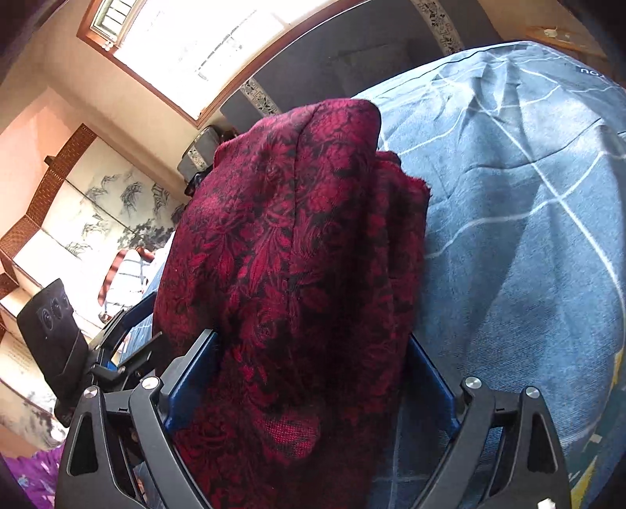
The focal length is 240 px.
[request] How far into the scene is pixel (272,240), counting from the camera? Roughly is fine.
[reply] 4 inches
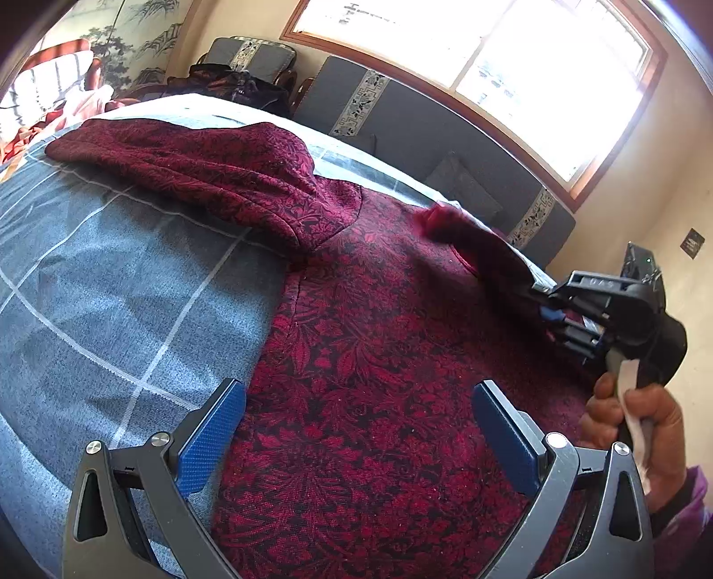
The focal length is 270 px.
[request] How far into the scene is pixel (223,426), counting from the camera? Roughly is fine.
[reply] 3 inches
